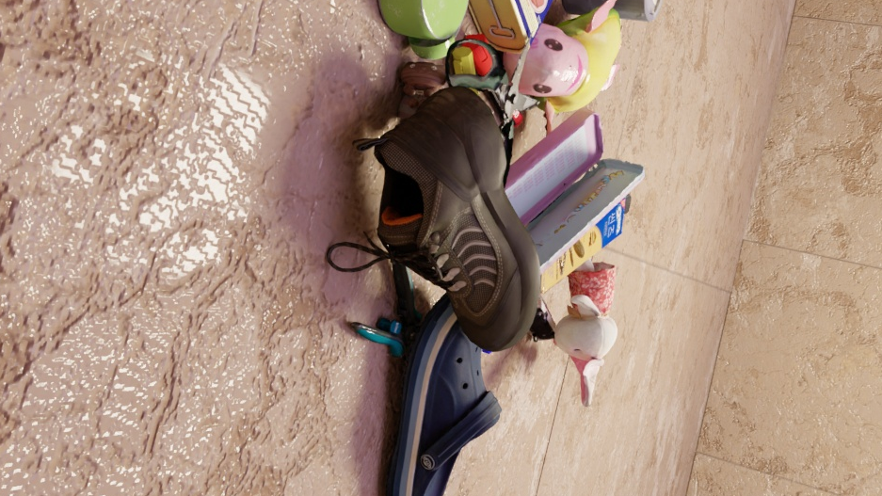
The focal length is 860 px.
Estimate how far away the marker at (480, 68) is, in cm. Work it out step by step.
Edges: (472, 33), (515, 128)
Physical size across the view: about 10.6 cm
Size in the image = sqrt((515 - 472)^2 + (128 - 33)^2) = 104 px
Distance from the camera = focal length * physical size / size in the image = 860 * 10.6 / 104 = 87.7 cm
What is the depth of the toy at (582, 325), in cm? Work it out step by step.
Edges: (615, 267), (580, 396)
Physical size across the view: about 17.0 cm
Size in the image = sqrt((615 - 580)^2 + (396 - 267)^2) = 134 px
Distance from the camera = focal length * physical size / size in the image = 860 * 17.0 / 134 = 109.1 cm
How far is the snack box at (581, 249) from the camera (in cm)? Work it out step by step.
Edges: (541, 284), (629, 207)
Physical size across the view: about 14.3 cm
Size in the image = sqrt((629 - 541)^2 + (284 - 207)^2) = 117 px
Distance from the camera = focal length * physical size / size in the image = 860 * 14.3 / 117 = 105.1 cm
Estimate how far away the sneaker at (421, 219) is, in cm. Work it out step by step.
Edges: (479, 90), (479, 348)
Physical size across the view: about 20.8 cm
Size in the image = 348 - 90 = 258 px
Distance from the camera = focal length * physical size / size in the image = 860 * 20.8 / 258 = 69.3 cm
